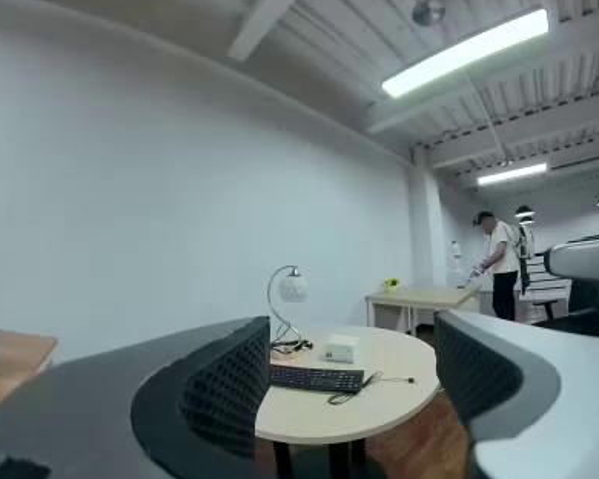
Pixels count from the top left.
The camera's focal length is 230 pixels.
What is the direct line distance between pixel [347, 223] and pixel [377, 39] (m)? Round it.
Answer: Pixel [377, 39] lies at a distance from pixel [347, 223] of about 1.8 meters.
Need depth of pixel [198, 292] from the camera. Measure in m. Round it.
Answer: Looking through the camera, pixel [198, 292] is about 1.5 meters away.
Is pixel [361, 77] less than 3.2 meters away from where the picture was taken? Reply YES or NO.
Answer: YES
